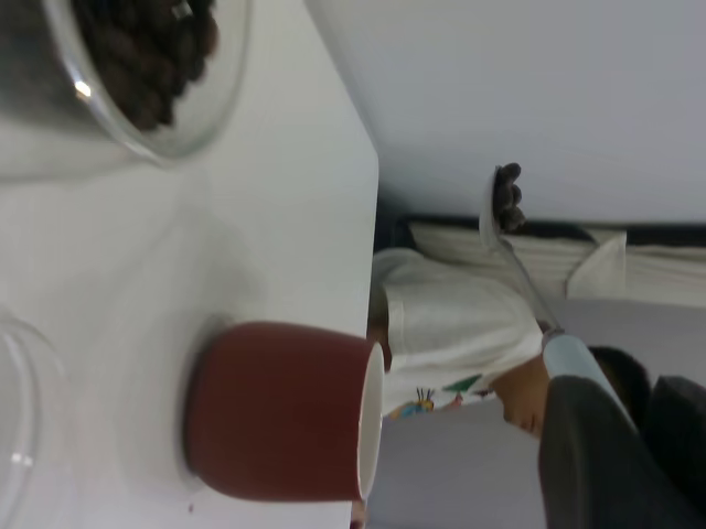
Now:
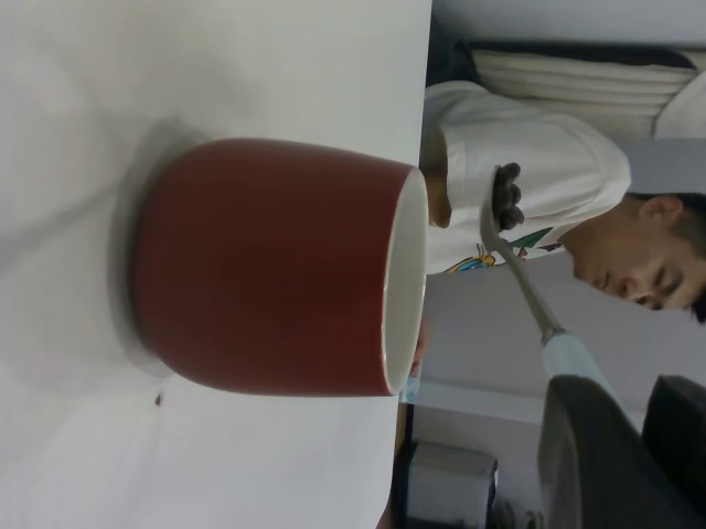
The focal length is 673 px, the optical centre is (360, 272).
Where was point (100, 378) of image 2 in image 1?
[163, 488]
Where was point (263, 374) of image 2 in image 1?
[274, 485]
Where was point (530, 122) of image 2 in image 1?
[459, 284]
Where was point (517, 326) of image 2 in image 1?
[456, 469]
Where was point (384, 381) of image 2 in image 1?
[357, 489]
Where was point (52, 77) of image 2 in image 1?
[162, 294]
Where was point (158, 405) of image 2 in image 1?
[190, 511]
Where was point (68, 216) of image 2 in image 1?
[160, 378]
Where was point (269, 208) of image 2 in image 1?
[284, 372]
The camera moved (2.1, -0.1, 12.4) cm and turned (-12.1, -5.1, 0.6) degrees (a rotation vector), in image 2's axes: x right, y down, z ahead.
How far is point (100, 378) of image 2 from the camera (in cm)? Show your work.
Match in image 1: (163, 488)
Lens distortion: small
With the camera's turn undone = (163, 488) rotated by (12.1, 5.1, -0.6) degrees = (235, 338)
Shift in x = 235 - 100 = 135 px
Pixels from centre = 235 - 360 = -125 px
Depth = (focal length * move right - pixels from centre * move ahead) / shift = (673 * 2.1 - (-125) * 12.4) / 135 = (1413.3 - (-1550)) / 135 = 2963.3 / 135 = 22.0 cm
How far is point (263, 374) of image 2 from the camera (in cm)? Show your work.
Match in image 1: (274, 485)
Lens distortion: small
With the camera's turn undone = (274, 485) rotated by (12.1, 5.1, -0.6) degrees = (338, 336)
Shift in x = 338 - 263 = 75 px
Pixels from centre = 338 - 360 = -22 px
Depth = (focal length * move right - pixels from centre * move ahead) / shift = (673 * 2.1 - (-22) * 12.4) / 75 = (1413.3 - (-272.8)) / 75 = 1686.1 / 75 = 22.5 cm
